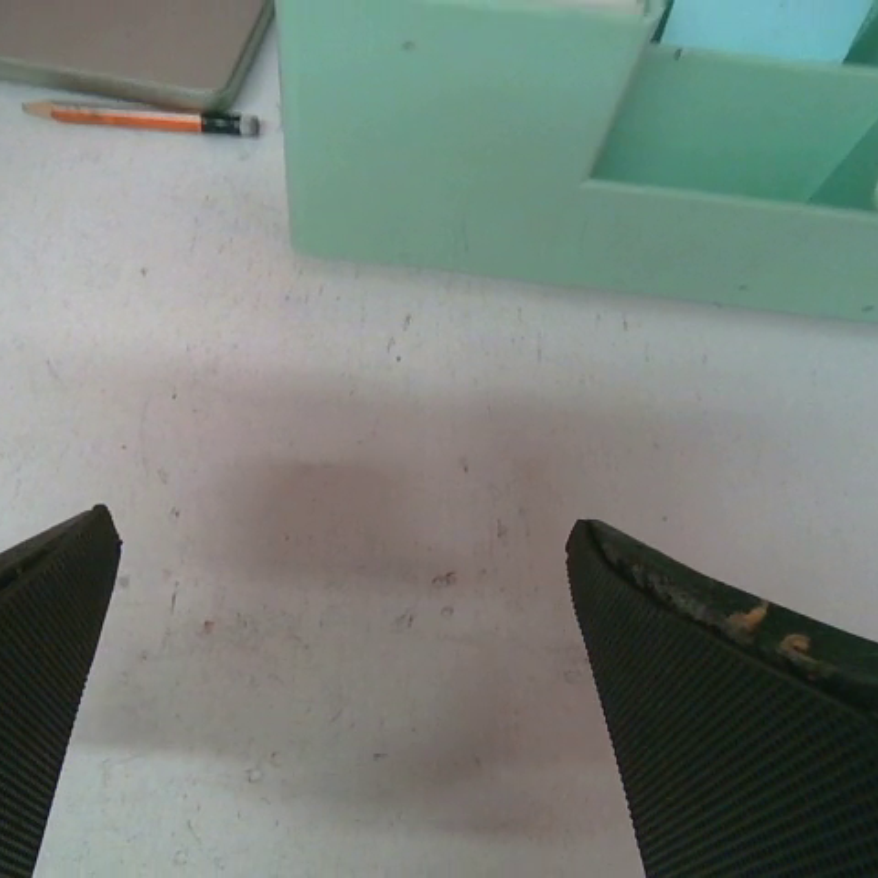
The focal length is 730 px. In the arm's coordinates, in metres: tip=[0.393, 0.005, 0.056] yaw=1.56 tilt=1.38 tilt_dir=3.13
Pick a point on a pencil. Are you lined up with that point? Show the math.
Pencil: at (81, 114)
Going straight down, the gripper lands at: (335, 596)
Offset right in the picture ≈ -0.095 m
Offset up in the picture ≈ 0.170 m
Picture right, in the arm's axes = (cos(yaw), sin(yaw)) = (cos(1.56), sin(1.56)) = (0.011, 1.000)
Picture up, in the arm's axes = (-sin(yaw), cos(yaw)) = (-1.000, 0.011)
Move = offset right × picture right + offset up × picture up = -0.095 × (0.011, 1.000) + 0.170 × (-1.000, 0.011) = (-0.171, -0.093) m
Target = tip + move = (0.393, 0.005) + (-0.171, -0.093) = (0.222, -0.088) m
Distance to move = √((-0.171)² + (-0.093)²) = 0.195 m
Lined up (within 0.02 m)? 0.195 ≥ 0.02, so no
